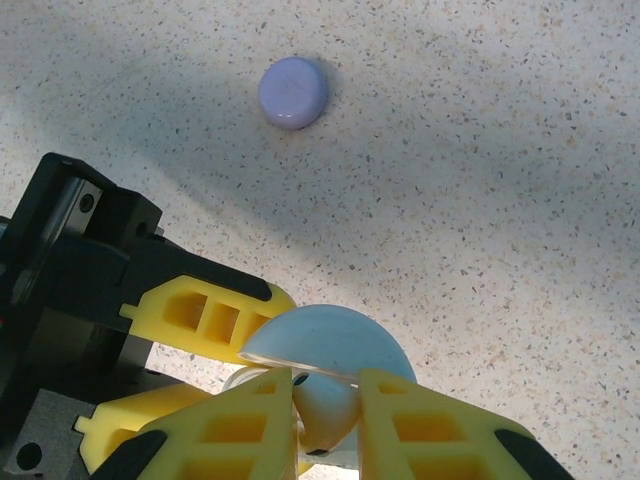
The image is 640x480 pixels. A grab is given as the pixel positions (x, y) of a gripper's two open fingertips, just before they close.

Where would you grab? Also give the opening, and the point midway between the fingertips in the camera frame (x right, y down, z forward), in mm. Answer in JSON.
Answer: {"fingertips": [[259, 129], [335, 66]], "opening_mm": 70, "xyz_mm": [-18, -104, 279]}

